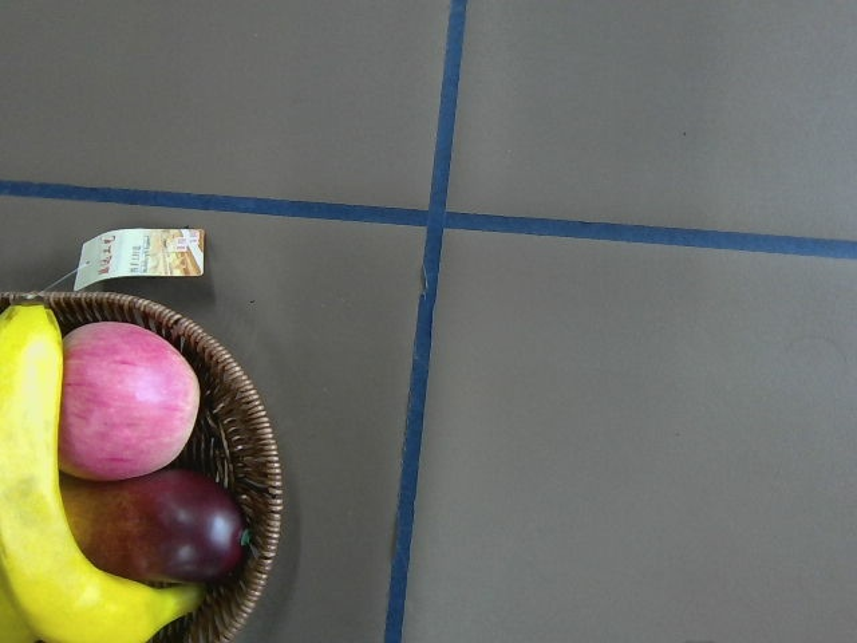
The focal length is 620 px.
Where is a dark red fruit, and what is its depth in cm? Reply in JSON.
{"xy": [169, 523], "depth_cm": 32.0}
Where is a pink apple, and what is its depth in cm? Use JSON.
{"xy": [119, 401], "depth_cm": 30.7}
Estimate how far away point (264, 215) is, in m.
0.39
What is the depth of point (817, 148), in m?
0.35
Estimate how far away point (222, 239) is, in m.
0.39
